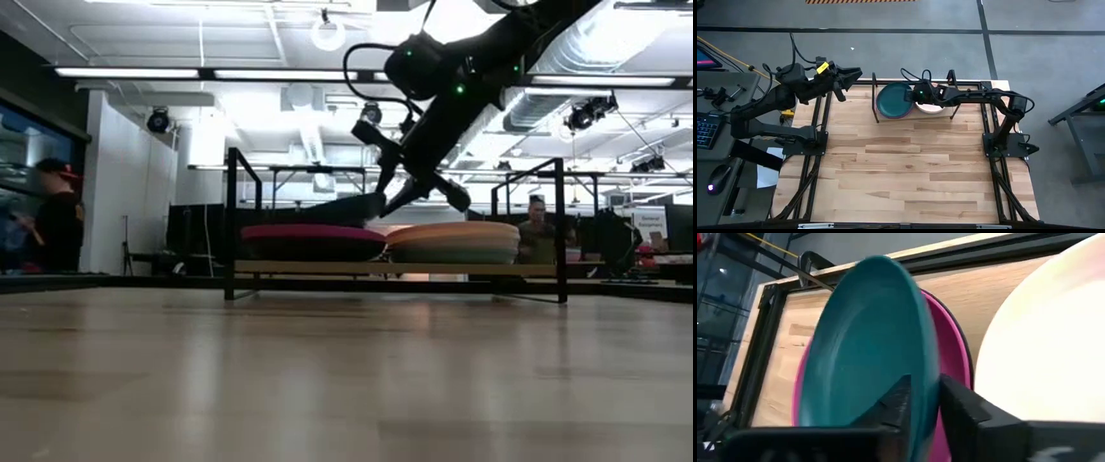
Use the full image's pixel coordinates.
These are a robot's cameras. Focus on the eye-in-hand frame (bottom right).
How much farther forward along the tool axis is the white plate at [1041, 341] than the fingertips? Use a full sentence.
The along-axis distance from the fingertips to the white plate at [1041, 341] works out to 37 mm.

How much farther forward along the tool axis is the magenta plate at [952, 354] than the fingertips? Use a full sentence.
The along-axis distance from the fingertips to the magenta plate at [952, 354] works out to 55 mm.

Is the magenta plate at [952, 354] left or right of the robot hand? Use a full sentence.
To grasp the magenta plate at [952, 354], the jaws have to slide right.

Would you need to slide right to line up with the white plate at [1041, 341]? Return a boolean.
true

